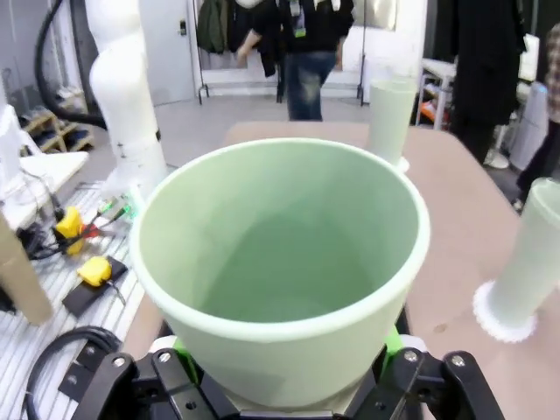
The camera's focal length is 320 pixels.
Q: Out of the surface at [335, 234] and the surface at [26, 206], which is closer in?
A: The surface at [335, 234]
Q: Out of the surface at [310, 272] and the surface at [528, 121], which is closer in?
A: The surface at [310, 272]
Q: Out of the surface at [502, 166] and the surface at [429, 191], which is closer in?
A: The surface at [429, 191]
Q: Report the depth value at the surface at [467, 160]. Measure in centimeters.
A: 55 cm
